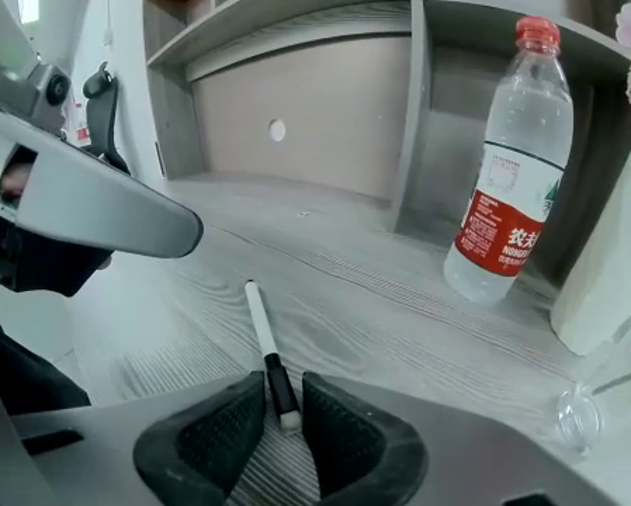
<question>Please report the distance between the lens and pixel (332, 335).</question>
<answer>Roughly 13.6 cm</answer>
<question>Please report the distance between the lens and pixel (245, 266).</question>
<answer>Roughly 19.3 cm</answer>
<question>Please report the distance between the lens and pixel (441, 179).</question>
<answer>Roughly 31.9 cm</answer>
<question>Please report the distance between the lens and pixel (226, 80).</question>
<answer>Roughly 42.3 cm</answer>
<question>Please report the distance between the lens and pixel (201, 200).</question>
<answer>Roughly 35.9 cm</answer>
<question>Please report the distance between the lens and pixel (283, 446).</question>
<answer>Roughly 7.7 cm</answer>
